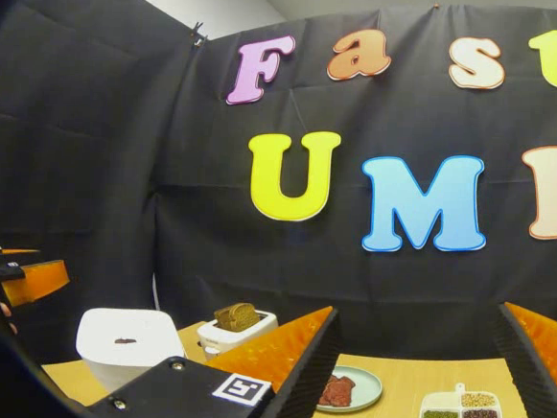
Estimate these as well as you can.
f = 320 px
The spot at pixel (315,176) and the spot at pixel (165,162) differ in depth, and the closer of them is the spot at pixel (315,176).
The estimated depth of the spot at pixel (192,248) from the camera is 1145 mm.
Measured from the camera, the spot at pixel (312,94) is 981 mm away.
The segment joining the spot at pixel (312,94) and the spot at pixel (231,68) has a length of 423 mm.
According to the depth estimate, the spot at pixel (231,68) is 1154 mm from the camera.
